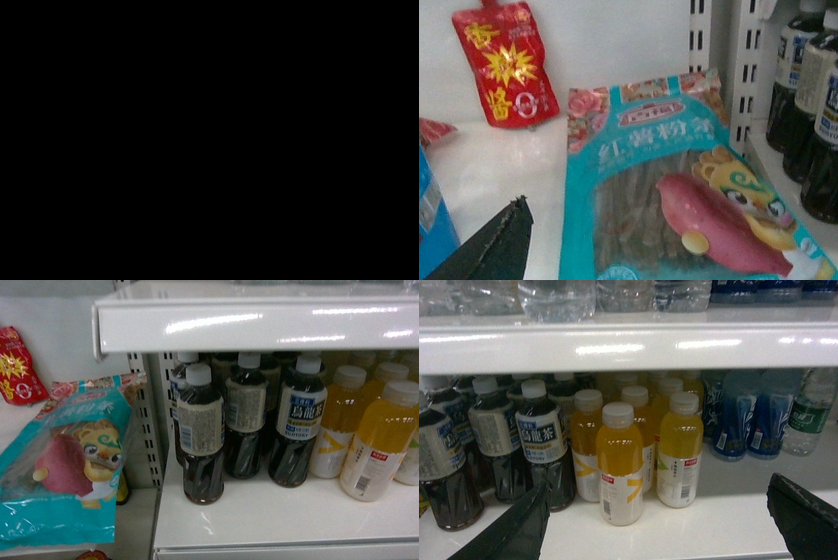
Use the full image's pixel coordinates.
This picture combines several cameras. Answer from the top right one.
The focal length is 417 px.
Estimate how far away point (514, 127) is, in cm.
52.4
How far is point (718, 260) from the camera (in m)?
0.291
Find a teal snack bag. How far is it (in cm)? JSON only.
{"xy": [683, 249], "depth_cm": 30.0}
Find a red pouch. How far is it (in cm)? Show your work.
Location: (506, 67)
Opposite edges: (471, 67), (542, 42)
Apparent span = √((542 - 471)² + (67 - 42)²) = 75 px
Physical span ≈ 9.1 cm
Distance = focal length · physical span / apparent span = 417 · 9.1 / 75 = 50.6 cm
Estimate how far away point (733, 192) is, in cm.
35.4
